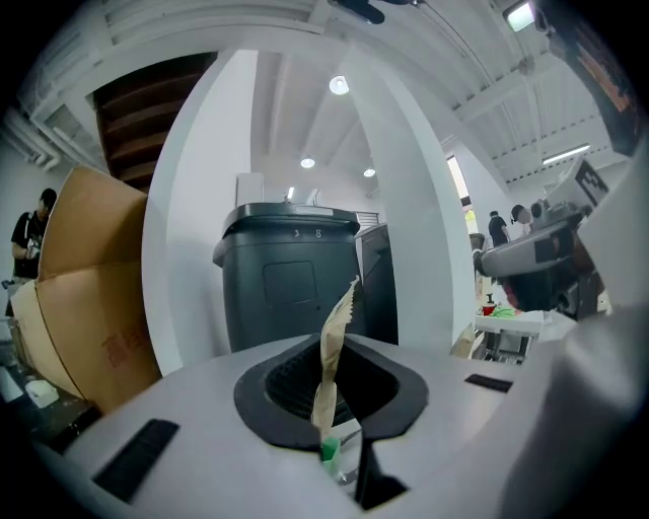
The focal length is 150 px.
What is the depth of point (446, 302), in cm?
38.0
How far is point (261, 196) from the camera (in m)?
1.42
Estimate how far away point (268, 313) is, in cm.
41.8
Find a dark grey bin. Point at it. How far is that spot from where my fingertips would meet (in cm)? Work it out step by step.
Where the fingertips would meet: at (335, 328), depth ~ 11.0 cm
Dark grey bin: at (287, 260), depth ~ 46.6 cm
Ahead = object depth - fingertip depth = 46.6 - 11.0 = 35.6 cm
Right of the fingertips ~ -12.6 cm
Down from the fingertips ~ -4.7 cm
Straight-line distance = sqrt(ahead**2 + right**2 + down**2) = sqrt(35.6**2 + (-12.6)**2 + (-4.7)**2) = 38.1 cm
